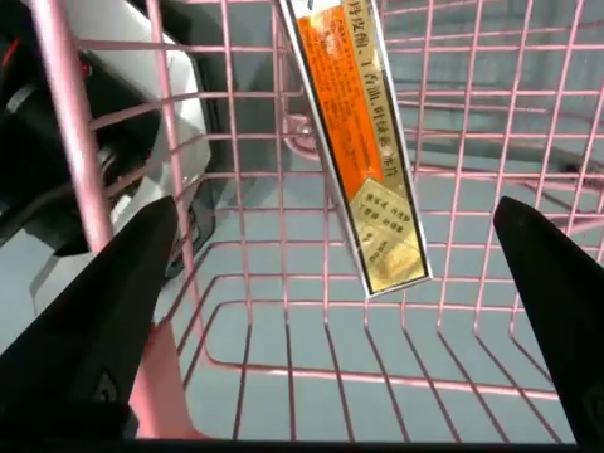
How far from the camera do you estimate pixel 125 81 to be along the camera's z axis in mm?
584

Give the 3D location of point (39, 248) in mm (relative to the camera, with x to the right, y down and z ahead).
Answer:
(-508, 43, 794)

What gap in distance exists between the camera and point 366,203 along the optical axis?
200 mm

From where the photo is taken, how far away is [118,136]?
66.2cm

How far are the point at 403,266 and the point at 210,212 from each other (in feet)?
1.784

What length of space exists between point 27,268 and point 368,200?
853mm

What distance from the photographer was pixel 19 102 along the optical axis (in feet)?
2.040

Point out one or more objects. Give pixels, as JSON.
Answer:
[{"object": "long orange carton", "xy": [360, 139]}]

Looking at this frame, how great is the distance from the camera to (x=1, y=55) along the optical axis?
60.1 centimetres

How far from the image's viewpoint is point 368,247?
20.6cm

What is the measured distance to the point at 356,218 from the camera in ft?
0.660

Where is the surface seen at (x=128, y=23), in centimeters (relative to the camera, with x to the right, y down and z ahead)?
(-23.3, -27.2, 55.2)

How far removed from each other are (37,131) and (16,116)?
0.035 meters

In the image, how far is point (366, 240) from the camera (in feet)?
0.672
